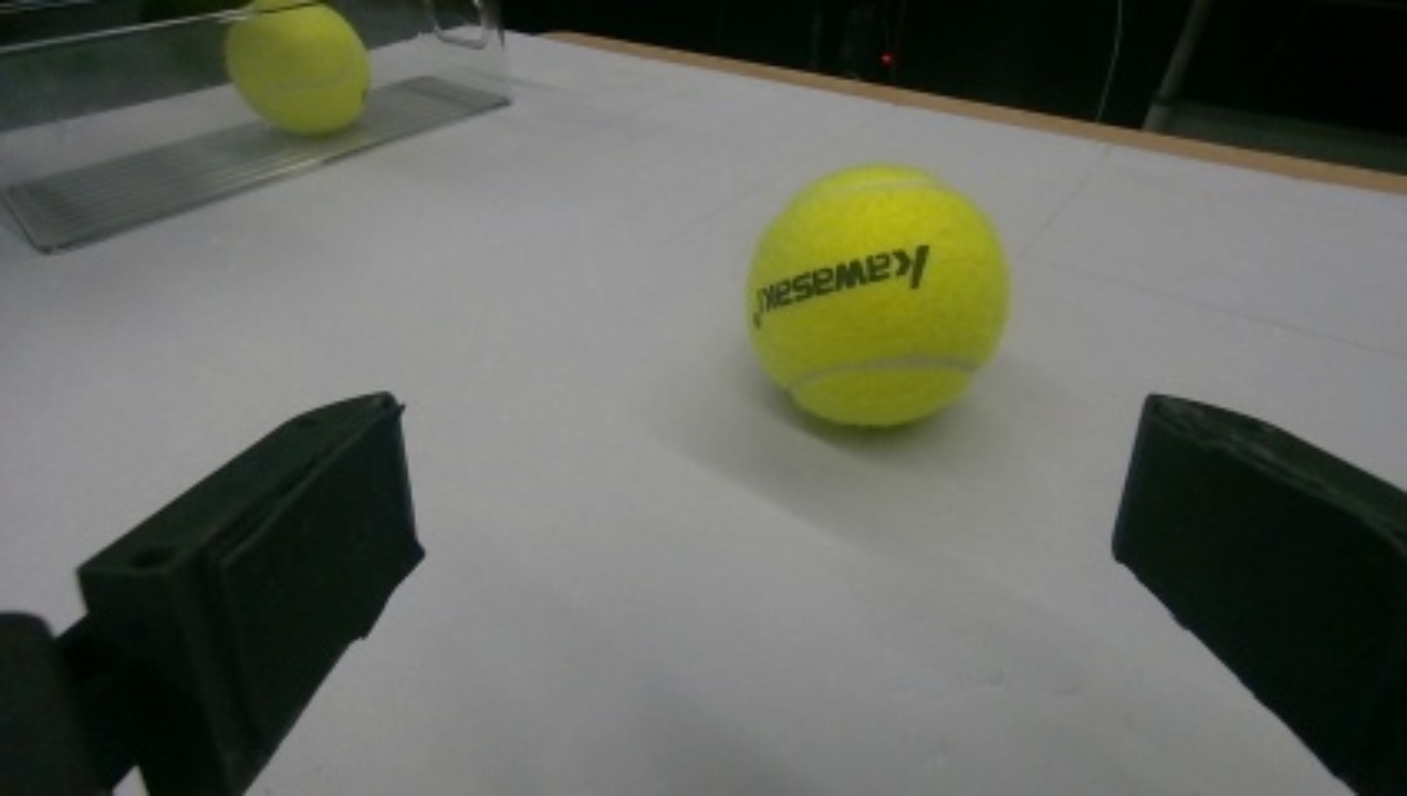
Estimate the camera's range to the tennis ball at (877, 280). Around 15.7 cm
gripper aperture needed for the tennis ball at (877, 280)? Around 6.0 cm
